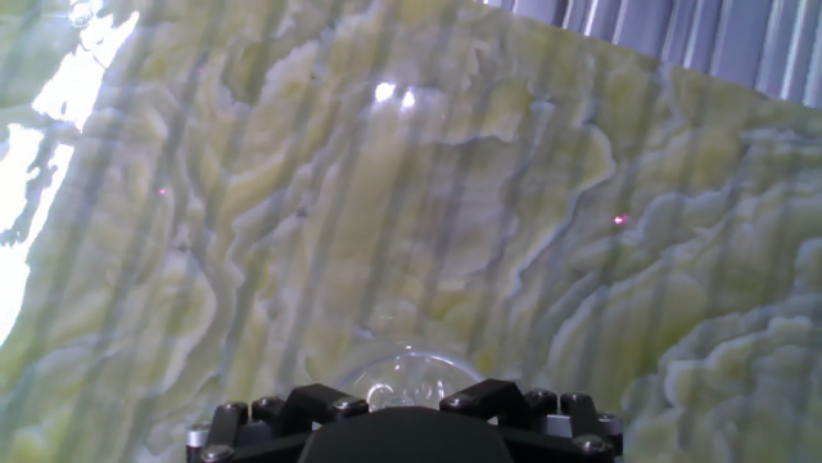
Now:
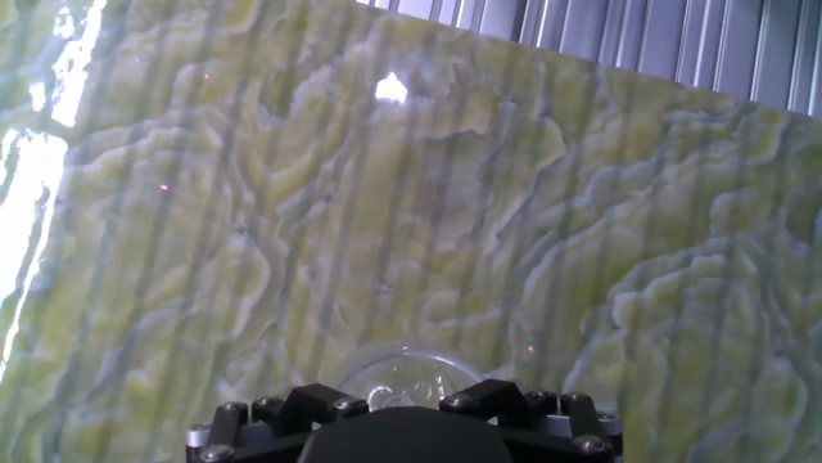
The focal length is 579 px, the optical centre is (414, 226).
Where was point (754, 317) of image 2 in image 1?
out of view
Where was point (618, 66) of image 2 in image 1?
[687, 66]
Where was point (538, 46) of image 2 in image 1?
[587, 35]
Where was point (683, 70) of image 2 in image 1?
[769, 78]
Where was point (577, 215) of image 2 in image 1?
[625, 255]
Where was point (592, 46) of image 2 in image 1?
[655, 40]
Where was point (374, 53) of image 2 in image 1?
[376, 29]
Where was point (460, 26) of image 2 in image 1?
[488, 2]
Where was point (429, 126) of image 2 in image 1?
[440, 127]
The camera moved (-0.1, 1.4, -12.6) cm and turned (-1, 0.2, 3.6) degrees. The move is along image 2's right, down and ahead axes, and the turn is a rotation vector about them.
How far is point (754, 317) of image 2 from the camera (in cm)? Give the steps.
Same point in image 1: out of view, so can't triangulate
Estimated depth ≈ 55.4 cm
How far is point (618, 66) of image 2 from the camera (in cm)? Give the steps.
Same point in image 1: (687, 66)
Lens distortion: small
Corrected for the turn = (687, 66) rotated by (1, -0.2, -3.6) degrees = (675, 38)
Shift in x = 675 - 618 = 57 px
Pixels from centre = 675 - 414 = 261 px
Depth = (focal length × move right - pixels from centre × move ahead) / shift = (579 × (-0.1) - 261 × (-12.6)) / 57 = (-57.9 - (-3288.6)) / 57 = 3230.7 / 57 = 56.7 cm
